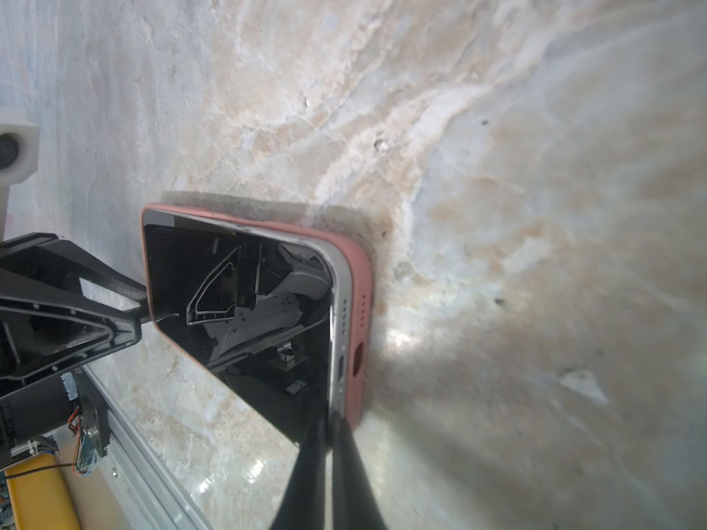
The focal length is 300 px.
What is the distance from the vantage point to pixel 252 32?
10.7 centimetres

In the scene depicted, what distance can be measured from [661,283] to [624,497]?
0.05 m

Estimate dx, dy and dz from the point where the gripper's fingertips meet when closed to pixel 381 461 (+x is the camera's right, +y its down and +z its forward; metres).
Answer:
(0.019, 0.017, 0.016)

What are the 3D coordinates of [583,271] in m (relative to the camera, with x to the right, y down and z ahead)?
(0.056, 0.002, 0.078)

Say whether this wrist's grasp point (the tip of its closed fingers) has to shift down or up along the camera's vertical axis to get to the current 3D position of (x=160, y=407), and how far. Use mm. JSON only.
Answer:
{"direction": "down", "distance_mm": 41}

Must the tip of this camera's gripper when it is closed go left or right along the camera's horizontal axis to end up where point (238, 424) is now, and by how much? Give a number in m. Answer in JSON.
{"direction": "left", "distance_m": 0.047}

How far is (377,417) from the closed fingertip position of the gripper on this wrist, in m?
0.02

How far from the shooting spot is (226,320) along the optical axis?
0.379 feet

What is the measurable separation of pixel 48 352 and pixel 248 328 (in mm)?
120

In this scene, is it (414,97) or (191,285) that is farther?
(191,285)

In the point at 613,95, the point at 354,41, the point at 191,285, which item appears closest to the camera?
the point at 613,95

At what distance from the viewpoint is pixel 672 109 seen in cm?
6.8

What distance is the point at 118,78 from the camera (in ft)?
0.47

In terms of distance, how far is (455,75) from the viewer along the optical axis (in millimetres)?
83

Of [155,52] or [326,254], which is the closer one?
[326,254]

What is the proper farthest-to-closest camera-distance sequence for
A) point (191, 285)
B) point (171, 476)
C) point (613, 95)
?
point (171, 476), point (191, 285), point (613, 95)

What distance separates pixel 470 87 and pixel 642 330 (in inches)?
2.72

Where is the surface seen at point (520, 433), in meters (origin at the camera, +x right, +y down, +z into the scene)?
(0.047, 0.045, 0.089)

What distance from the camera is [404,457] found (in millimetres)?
106

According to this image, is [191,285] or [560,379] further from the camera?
[191,285]

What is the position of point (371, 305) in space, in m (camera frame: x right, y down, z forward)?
(0.005, 0.013, 0.102)

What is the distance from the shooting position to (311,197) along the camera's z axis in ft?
0.35

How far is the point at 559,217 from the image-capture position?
7.8cm

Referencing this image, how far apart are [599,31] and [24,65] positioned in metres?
0.32

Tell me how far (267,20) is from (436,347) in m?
0.12

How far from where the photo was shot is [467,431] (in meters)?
0.10

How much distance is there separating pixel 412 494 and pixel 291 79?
143 millimetres
